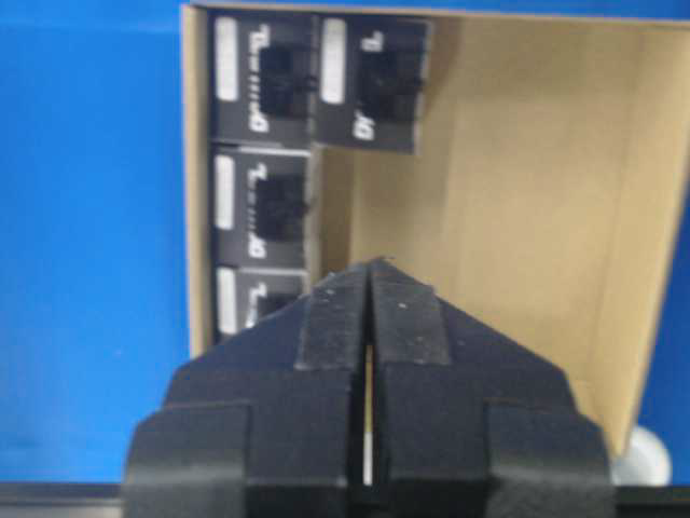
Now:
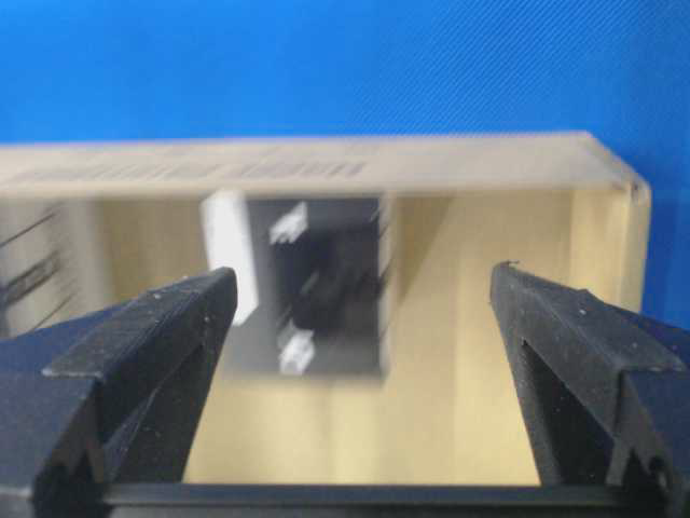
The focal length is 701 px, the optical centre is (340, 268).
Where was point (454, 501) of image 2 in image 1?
on the gripper
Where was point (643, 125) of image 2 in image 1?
out of view
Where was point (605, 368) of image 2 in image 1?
on the gripper
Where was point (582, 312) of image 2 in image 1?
on the gripper
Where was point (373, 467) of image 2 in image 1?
[484, 259]
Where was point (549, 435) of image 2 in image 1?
on the gripper
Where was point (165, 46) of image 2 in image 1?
out of view
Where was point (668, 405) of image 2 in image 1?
on the gripper
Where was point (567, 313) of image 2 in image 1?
on the gripper
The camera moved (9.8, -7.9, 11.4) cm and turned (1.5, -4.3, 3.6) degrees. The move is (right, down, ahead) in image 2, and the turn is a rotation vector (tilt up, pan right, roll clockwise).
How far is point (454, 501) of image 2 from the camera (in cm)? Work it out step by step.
Same point in image 1: it moves with the camera, so can't triangulate
Depth ≈ 7.3 cm
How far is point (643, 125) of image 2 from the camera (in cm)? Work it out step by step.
Same point in image 1: out of view, so can't triangulate
Depth ≈ 21.4 cm
